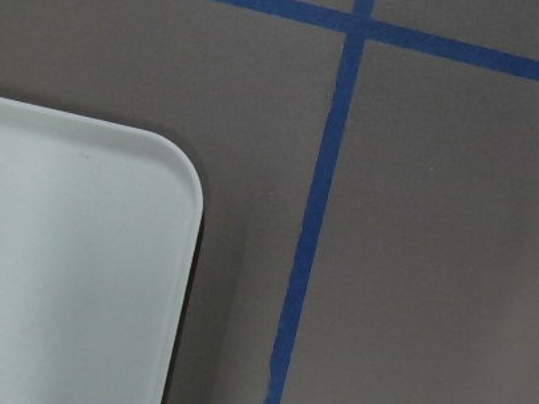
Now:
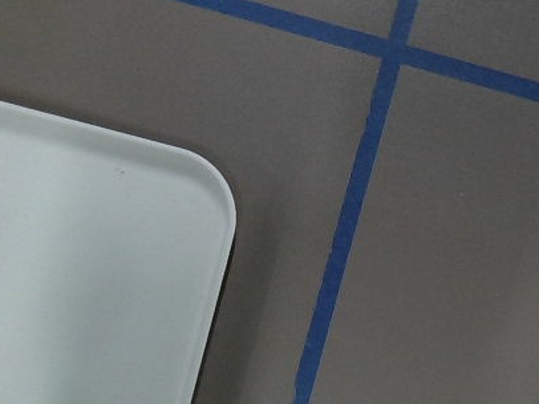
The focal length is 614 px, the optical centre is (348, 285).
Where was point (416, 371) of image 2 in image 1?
[391, 349]
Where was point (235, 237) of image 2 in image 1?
[203, 218]
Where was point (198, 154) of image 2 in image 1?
[162, 136]
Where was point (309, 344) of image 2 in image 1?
[283, 326]
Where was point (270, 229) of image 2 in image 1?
[239, 210]
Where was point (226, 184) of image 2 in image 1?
[191, 164]
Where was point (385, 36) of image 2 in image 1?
[349, 11]
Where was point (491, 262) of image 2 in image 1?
[464, 237]
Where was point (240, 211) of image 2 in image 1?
[208, 192]
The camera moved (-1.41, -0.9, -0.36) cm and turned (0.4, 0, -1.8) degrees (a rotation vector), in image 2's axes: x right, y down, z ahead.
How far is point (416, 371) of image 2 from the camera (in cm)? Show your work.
Match in image 1: (391, 349)
Lens distortion: small
With the camera's turn undone = (391, 349) rotated by (-0.4, 0, 1.8) degrees = (389, 355)
Disparity in x = 389 − 416 = -27 px
Pixels from centre = 389 − 348 = 41 px
Depth = (focal length × move right − pixels from centre × move ahead) ÷ disparity = (614 × (-1.41) − 41 × (-0.36)) ÷ (-27) = (-865.74 − (-14.76)) ÷ (-27) = -850.98 ÷ (-27) = 31.5 cm
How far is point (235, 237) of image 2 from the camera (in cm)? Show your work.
Match in image 1: (203, 218)
Lens distortion: small
With the camera's turn undone = (203, 218) rotated by (-0.4, 0, 1.8) degrees = (205, 218)
Disparity in x = 205 − 235 = -30 px
Pixels from centre = 205 − 348 = -143 px
Depth = (focal length × move right − pixels from centre × move ahead) ÷ disparity = (614 × (-1.41) − (-143) × (-0.36)) ÷ (-30) = (-865.74 − 51.48) ÷ (-30) = -917.22 ÷ (-30) = 30.6 cm
